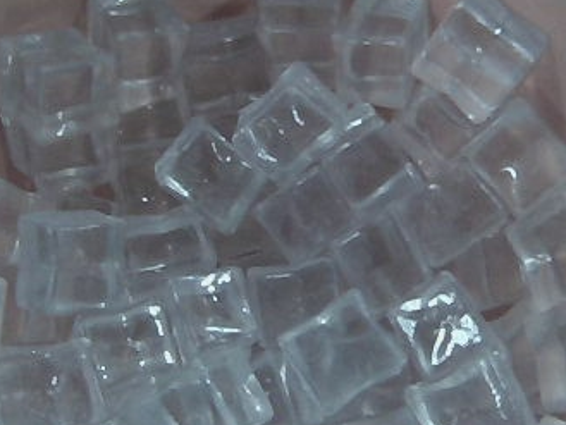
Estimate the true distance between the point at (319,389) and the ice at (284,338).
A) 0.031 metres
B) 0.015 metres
B
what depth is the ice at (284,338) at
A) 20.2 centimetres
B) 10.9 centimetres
A
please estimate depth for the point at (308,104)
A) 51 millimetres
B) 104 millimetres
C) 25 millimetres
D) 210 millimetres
D
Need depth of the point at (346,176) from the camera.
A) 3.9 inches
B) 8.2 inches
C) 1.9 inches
B
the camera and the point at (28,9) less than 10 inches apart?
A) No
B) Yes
B
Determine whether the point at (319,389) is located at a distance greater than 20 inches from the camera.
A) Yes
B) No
B
